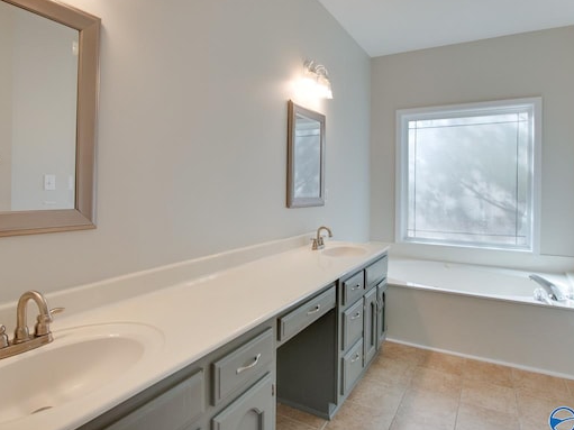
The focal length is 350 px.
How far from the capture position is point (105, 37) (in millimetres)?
1202

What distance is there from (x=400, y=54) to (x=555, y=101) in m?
1.48

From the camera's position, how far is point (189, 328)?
40.8 inches

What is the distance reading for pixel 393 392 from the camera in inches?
83.1

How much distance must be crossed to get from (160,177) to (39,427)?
962 mm

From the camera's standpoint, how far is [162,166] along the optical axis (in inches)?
56.4

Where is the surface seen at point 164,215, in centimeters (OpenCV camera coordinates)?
(-50, 0, 146)

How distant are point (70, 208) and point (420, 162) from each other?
10.8 feet

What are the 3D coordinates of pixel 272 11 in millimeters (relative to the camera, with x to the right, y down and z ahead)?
(-85, -1226, 2072)

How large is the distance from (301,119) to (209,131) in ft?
2.96

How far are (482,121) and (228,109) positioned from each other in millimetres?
2721

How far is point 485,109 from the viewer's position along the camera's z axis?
324 centimetres

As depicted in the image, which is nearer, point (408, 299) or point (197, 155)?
point (197, 155)

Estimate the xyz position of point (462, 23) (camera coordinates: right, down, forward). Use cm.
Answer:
(149, -163, 287)

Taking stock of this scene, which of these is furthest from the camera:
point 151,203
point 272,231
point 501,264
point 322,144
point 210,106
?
point 501,264

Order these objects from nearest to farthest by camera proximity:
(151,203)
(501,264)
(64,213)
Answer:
(64,213), (151,203), (501,264)

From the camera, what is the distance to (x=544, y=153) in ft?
9.87

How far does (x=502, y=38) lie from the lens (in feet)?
10.2

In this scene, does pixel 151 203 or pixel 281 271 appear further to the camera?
pixel 281 271

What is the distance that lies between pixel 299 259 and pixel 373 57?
8.88ft

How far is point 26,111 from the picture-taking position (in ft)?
3.36

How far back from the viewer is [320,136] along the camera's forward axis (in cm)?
263

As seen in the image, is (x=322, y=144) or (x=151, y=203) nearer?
(x=151, y=203)
